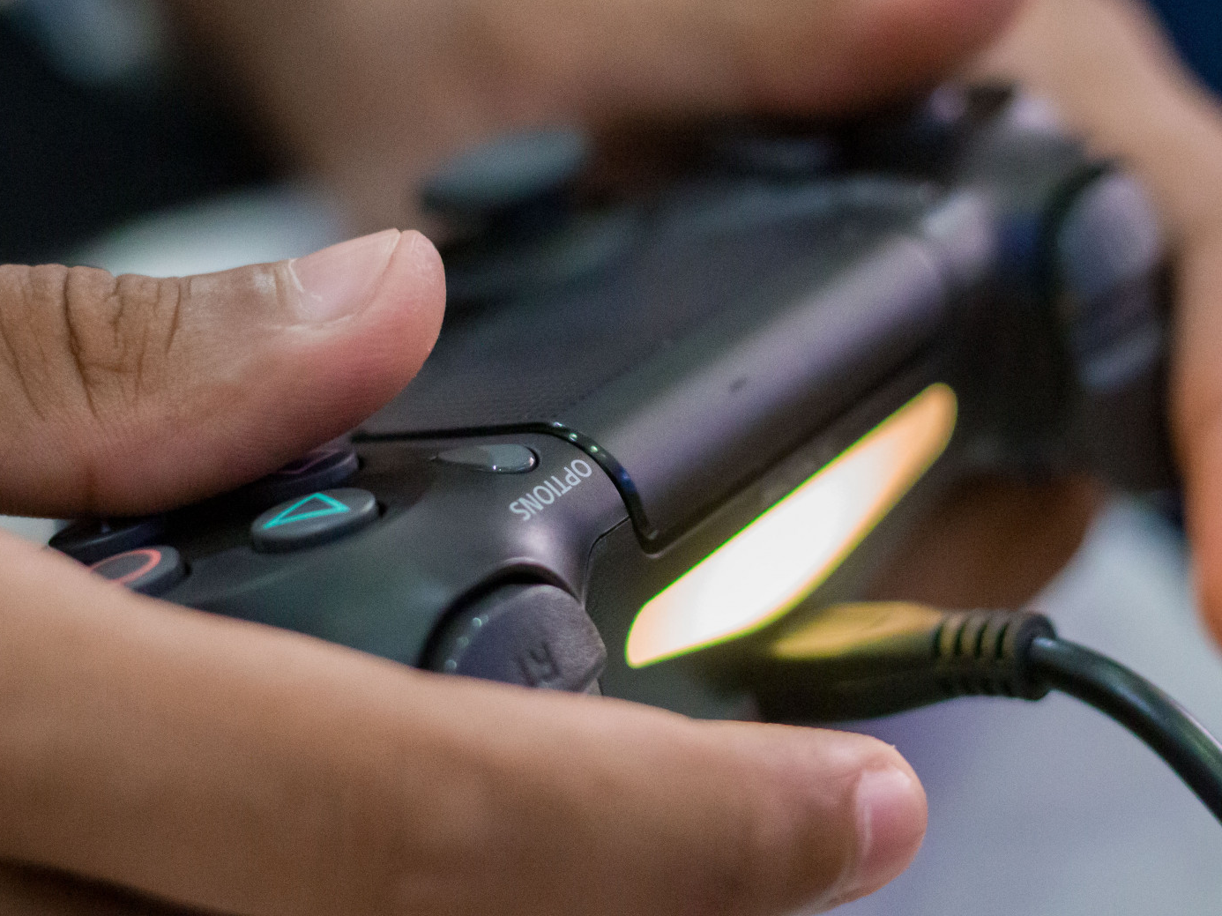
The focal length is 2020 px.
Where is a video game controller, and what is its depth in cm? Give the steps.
Pixel: (704, 400)
Opposite edges: (129, 586), (1152, 223)
Apparent size = √((1152 - 129)² + (586 - 223)²) = 1085 px
True size ≈ 11.2 cm
Distance = focal length · true size / apparent size = 2020 · 11.2 / 1085 = 20.9 cm
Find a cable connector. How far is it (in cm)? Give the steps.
Pixel: (896, 661)
Opposite edges: (747, 678), (1051, 634)
Apparent size = √((1051 - 747)² + (678 - 634)²) = 307 px
True size ≈ 2.9 cm
Distance = focal length · true size / apparent size = 2020 · 2.9 / 307 = 19.1 cm
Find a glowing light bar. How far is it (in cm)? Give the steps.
Pixel: (795, 536)
Opposite edges: (629, 665), (955, 407)
Apparent size = √((955 - 629)² + (665 - 407)²) = 416 px
True size ≈ 4.1 cm
Distance = focal length · true size / apparent size = 2020 · 4.1 / 416 = 19.9 cm
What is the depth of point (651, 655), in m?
0.18
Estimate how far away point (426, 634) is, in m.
0.16
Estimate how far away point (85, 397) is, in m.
0.17
